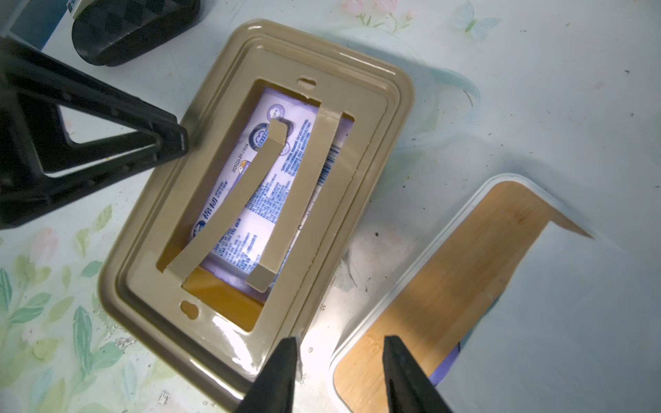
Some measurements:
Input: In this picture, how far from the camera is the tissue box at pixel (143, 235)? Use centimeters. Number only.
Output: 17.8
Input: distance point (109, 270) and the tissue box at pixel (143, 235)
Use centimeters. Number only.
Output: 3.4
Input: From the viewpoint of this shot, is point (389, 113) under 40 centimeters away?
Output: Yep
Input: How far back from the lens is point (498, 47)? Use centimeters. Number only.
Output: 23.3
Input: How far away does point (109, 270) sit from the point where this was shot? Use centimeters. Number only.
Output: 17.6
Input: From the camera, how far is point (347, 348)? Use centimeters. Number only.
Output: 14.5
